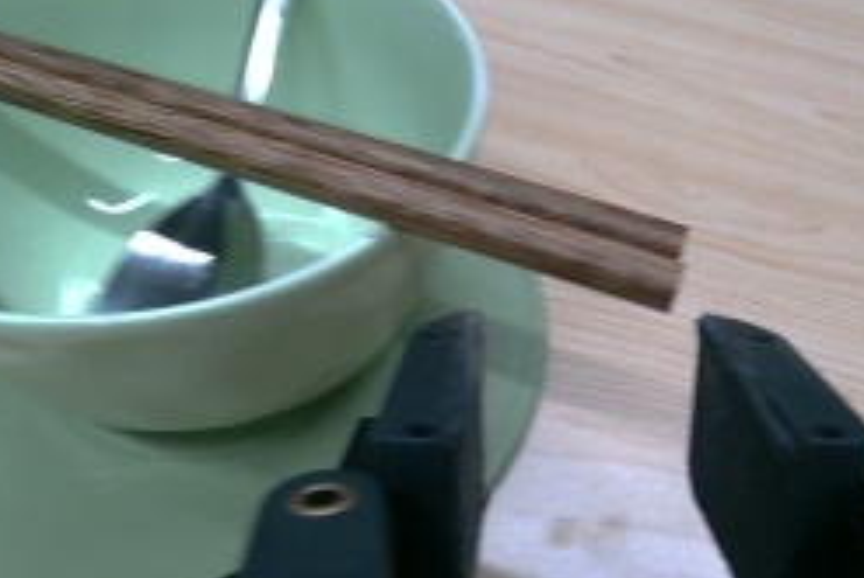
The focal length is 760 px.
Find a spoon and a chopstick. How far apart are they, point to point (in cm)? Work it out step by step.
Spoon: at (190, 257), depth ≈ 15.7 cm
Chopstick: at (575, 239), depth ≈ 9.5 cm
Offset across the image ≈ 7.6 cm
Depth offset = 15.7 - 9.5 = 6.2 cm
Straight-line distance = sqrt(offset across the image^2 + depth offset^2) = sqrt(7.6^2 + 6.2^2) = 9.8 cm
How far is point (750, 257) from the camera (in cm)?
22.1
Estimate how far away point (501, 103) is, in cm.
25.4
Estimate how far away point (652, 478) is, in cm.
17.4
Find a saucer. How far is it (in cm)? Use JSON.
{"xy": [26, 502], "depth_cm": 15.3}
